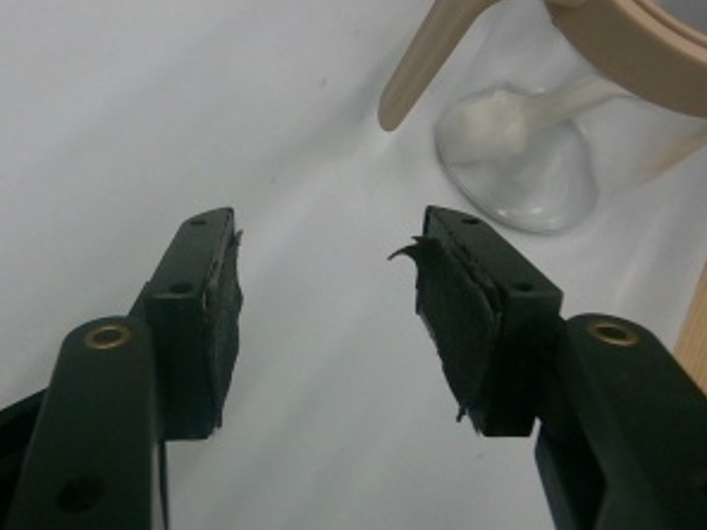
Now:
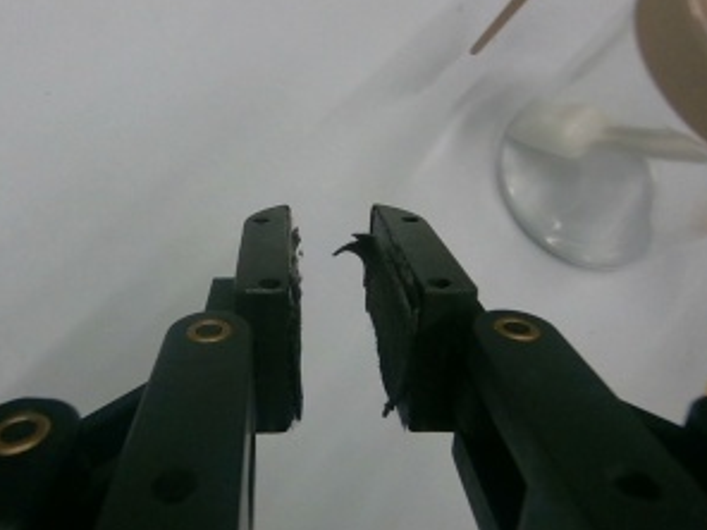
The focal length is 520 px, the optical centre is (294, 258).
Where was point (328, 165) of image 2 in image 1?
hidden
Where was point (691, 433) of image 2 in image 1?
on the gripper
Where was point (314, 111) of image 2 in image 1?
[148, 219]
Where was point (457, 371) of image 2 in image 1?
on the gripper
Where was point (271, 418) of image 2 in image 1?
on the gripper
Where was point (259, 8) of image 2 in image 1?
[88, 104]
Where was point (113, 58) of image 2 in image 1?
out of view
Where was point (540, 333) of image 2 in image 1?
on the gripper
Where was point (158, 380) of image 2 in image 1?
on the gripper
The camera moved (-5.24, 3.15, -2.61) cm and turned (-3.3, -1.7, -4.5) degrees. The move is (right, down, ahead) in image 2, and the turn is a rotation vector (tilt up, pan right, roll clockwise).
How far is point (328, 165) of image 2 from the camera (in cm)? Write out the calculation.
Match in image 1: hidden, so can't triangulate
Depth by eye ≈ 20.2 cm
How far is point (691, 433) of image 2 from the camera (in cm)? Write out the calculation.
Match in image 1: it moves with the camera, so can't triangulate
Depth by eye ≈ 6.1 cm
